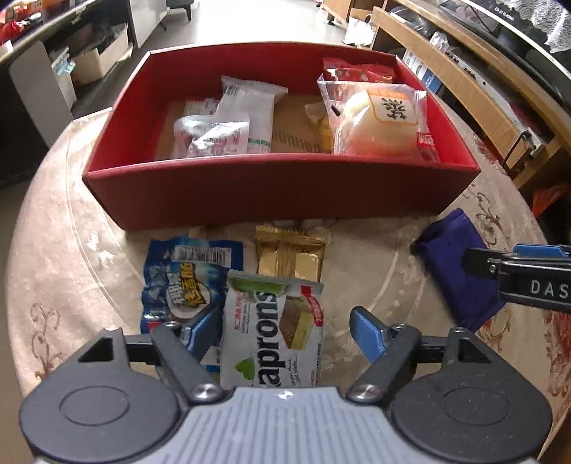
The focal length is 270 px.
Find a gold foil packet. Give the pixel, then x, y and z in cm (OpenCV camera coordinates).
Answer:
(290,255), at (0.3, 1.6, 18.5)

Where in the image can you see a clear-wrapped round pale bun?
(378, 123)

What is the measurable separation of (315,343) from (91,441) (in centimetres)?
11.7

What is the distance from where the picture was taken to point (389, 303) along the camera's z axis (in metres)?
0.186

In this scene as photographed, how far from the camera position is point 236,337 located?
0.131m

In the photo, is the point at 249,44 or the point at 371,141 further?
the point at 249,44

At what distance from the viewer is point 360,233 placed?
21.2 cm

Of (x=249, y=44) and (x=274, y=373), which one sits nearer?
(x=274, y=373)

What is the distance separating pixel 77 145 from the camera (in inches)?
9.20

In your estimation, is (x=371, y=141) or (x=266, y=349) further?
(x=371, y=141)

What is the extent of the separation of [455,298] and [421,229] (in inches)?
2.67

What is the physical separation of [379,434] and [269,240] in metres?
0.157

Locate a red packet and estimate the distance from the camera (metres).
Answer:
(358,70), 0.227 metres

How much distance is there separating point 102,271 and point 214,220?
98 millimetres

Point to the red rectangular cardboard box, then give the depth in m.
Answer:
[279,193], 0.174 m

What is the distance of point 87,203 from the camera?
7.90 inches

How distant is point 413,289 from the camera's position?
0.193 m

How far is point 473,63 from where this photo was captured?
39.7 centimetres

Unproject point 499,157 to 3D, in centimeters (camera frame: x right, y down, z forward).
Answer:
(36.8, -13.5, 34.9)

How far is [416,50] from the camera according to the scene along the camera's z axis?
0.502m

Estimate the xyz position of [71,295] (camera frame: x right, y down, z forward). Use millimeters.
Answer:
(-168, 48, 161)
